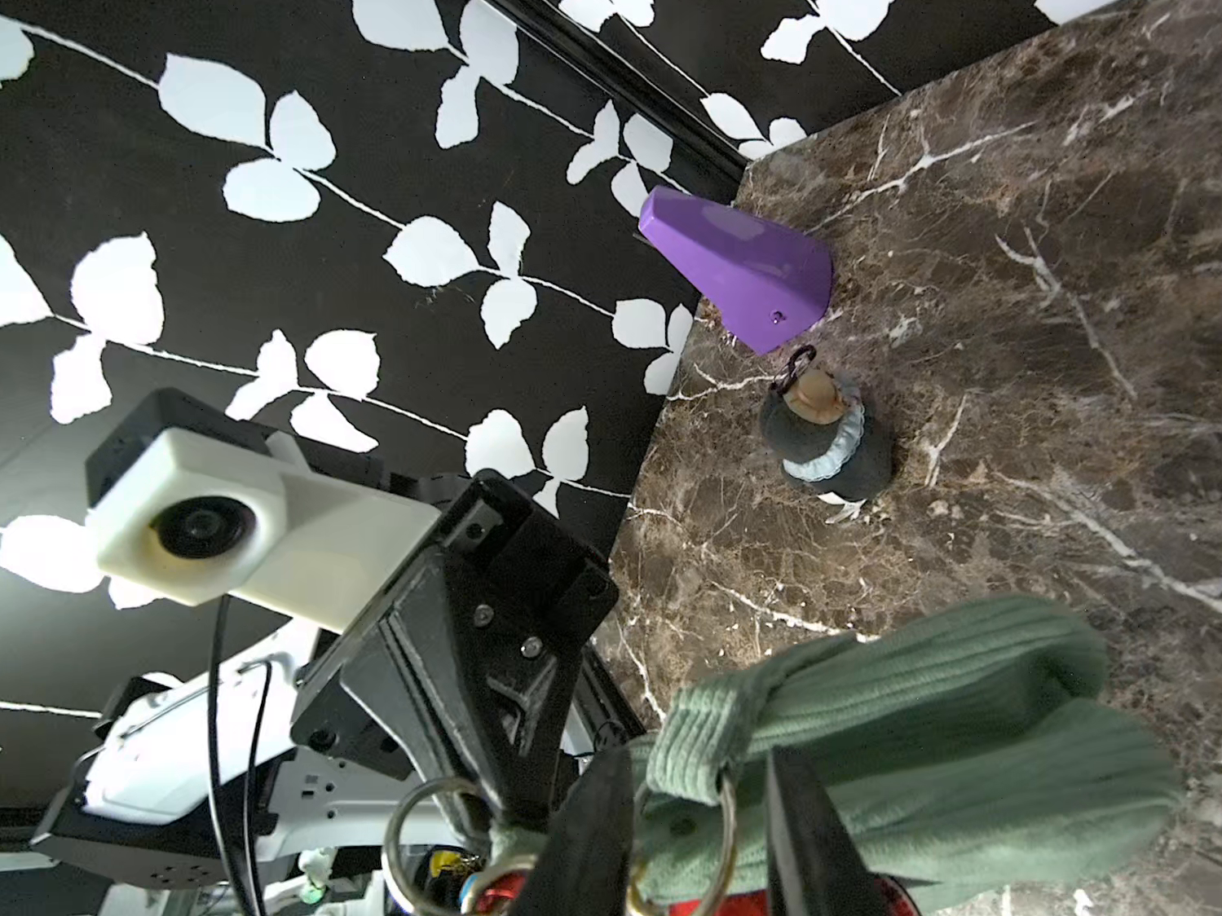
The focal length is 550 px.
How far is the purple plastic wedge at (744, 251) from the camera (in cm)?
53.4
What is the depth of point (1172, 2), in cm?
36.5
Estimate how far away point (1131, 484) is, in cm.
30.9
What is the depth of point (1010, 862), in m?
0.114
